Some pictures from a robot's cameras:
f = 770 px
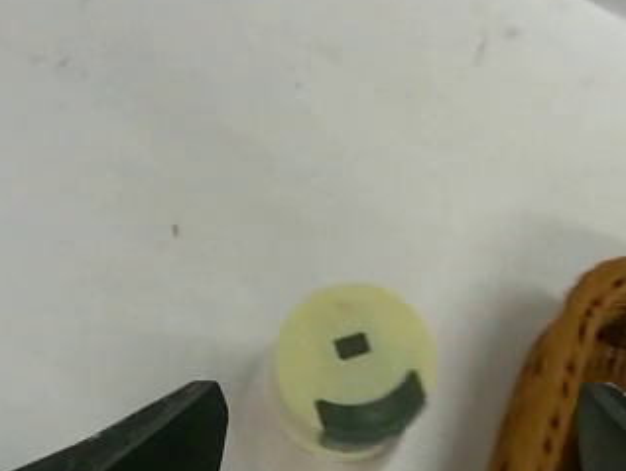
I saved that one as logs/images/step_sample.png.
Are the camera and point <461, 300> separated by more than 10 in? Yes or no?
Yes.

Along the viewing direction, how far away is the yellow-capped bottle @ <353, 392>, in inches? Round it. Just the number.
8

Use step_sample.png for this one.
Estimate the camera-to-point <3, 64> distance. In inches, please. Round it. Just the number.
14

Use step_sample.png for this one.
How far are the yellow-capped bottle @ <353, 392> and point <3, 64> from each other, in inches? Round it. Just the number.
9

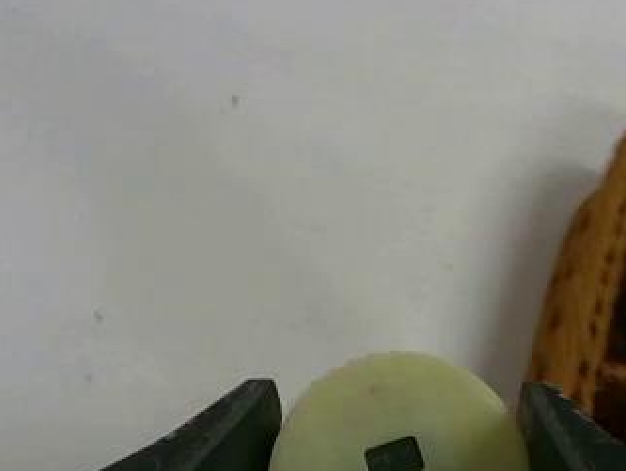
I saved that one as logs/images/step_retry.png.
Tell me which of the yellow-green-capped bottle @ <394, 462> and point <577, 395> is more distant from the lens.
point <577, 395>

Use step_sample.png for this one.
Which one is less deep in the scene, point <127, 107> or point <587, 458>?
point <587, 458>

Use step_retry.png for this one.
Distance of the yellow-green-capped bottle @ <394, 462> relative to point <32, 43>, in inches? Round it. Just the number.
11

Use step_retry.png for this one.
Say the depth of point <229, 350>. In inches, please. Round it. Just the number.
12

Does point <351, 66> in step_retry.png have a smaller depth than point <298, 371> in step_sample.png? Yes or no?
No.

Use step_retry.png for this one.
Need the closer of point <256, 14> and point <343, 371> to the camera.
point <343, 371>

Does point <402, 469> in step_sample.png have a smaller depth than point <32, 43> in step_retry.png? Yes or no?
Yes.

